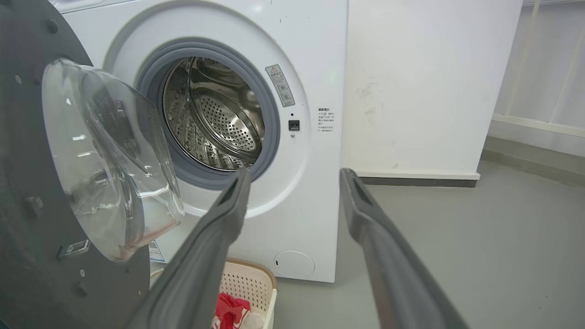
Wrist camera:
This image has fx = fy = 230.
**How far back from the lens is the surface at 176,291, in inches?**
2.3 inches

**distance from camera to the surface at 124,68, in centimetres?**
48.1 centimetres

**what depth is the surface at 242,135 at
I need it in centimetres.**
91.6 centimetres

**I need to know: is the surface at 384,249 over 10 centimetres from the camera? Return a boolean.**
false

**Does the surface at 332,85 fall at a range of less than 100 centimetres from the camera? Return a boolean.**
true

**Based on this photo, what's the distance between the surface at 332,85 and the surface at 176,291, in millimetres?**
404 millimetres

